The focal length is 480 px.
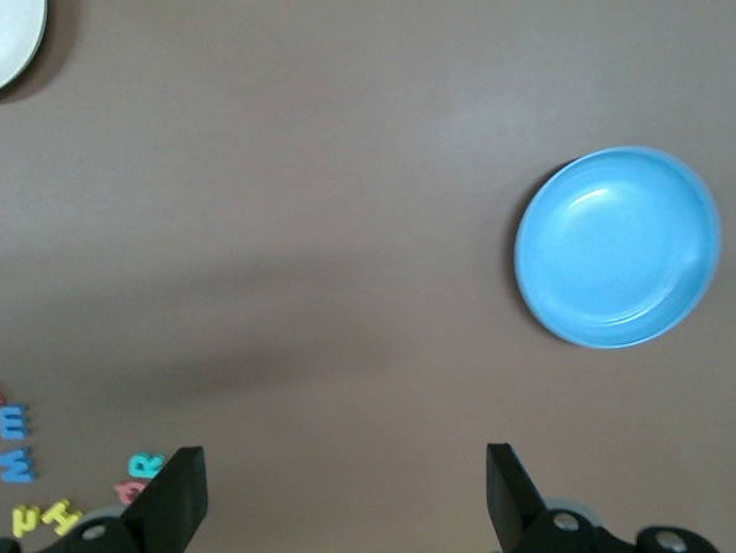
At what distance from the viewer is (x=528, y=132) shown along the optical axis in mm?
462

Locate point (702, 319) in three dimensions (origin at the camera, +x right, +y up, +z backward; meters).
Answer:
(0.353, -0.045, -0.492)

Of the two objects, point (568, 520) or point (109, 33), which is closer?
point (568, 520)

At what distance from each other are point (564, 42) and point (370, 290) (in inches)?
11.93

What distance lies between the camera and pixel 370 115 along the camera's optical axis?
18.15 inches

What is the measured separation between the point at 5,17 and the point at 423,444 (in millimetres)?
580

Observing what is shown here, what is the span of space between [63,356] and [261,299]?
0.724ft

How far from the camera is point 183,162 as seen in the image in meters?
0.47

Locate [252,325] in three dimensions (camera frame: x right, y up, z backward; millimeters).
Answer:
(-120, -51, -498)

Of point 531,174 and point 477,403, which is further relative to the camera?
point 477,403

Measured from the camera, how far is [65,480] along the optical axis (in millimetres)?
530

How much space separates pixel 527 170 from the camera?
46.8 cm

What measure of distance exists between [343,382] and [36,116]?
1.311 ft

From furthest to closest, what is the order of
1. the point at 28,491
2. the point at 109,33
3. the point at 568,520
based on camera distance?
the point at 28,491 > the point at 109,33 > the point at 568,520

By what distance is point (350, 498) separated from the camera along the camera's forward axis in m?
0.53

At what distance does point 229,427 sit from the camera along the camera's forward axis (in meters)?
0.52

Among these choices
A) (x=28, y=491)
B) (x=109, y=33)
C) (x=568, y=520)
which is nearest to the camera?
(x=568, y=520)

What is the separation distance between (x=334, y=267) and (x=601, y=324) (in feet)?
0.92

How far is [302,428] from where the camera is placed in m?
0.52

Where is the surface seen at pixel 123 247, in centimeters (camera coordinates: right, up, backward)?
(-24.7, 2.9, -48.6)

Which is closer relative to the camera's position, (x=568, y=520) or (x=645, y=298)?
(x=568, y=520)

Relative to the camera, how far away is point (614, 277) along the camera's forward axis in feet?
1.57

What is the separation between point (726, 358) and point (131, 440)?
65.0cm
